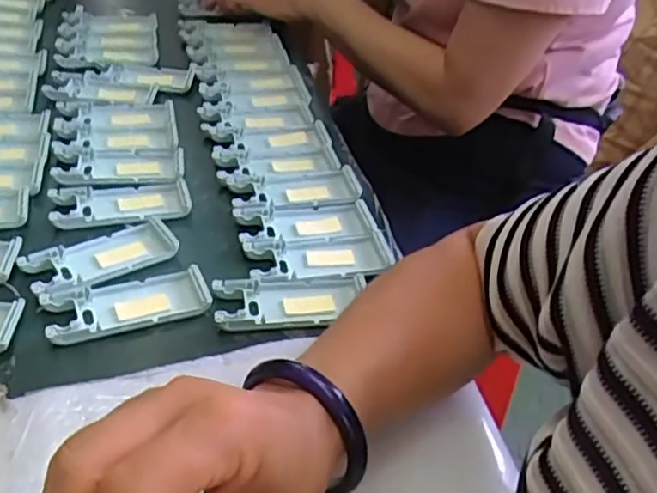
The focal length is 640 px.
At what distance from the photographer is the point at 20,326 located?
1.259 feet

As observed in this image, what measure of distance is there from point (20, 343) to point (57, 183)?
16.3 centimetres

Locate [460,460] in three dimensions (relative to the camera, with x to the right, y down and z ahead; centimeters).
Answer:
(7.2, 11.8, 34.7)

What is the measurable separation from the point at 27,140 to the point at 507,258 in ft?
1.355

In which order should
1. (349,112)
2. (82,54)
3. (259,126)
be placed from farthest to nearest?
(349,112)
(82,54)
(259,126)

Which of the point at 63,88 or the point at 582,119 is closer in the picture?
the point at 63,88

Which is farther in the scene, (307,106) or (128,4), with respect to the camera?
(128,4)

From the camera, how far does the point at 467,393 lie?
376 millimetres

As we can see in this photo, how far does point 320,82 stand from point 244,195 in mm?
723

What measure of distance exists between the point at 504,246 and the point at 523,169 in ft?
1.425

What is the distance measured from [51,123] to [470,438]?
0.439 meters

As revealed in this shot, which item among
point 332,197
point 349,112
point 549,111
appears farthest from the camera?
point 349,112

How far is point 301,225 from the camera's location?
49.5 centimetres

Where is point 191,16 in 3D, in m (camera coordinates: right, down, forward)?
(-0.166, -0.272, 0.775)

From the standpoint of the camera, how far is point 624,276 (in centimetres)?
27.1

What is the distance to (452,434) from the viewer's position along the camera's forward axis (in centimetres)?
35.9

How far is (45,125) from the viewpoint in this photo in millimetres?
552

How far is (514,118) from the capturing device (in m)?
0.732

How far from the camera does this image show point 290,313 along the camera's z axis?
42.5 cm

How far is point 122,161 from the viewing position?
0.537 m

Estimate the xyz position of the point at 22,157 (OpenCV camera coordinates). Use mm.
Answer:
(-254, -73, 516)

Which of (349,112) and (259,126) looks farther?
(349,112)

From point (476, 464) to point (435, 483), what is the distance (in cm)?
2.8
